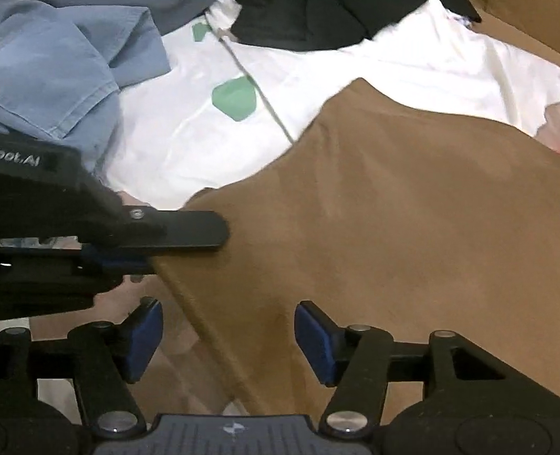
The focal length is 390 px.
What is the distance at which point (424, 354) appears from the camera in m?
0.082

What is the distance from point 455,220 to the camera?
28.8 centimetres

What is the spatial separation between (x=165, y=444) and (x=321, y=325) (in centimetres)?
6.1

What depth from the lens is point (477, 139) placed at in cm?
34.0

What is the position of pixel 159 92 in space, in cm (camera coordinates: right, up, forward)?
(-14.5, 16.6, 44.0)

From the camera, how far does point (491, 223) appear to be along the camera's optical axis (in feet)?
0.931

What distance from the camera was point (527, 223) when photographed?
0.920 feet

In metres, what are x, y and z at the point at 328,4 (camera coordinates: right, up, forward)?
(0.074, 0.297, 0.460)

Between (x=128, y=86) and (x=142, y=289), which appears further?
(x=128, y=86)

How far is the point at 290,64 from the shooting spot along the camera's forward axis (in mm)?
439

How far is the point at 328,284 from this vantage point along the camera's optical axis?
255mm

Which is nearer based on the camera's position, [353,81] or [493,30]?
[353,81]

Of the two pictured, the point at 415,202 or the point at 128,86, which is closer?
the point at 415,202

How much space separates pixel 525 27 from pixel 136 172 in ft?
2.265

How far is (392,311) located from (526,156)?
0.734 ft

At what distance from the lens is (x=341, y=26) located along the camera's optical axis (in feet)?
1.493

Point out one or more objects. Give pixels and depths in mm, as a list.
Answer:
- brown garment (424,237): 279 mm
- white printed sheet (324,90): 404 mm

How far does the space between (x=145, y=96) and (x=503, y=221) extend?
41.7cm
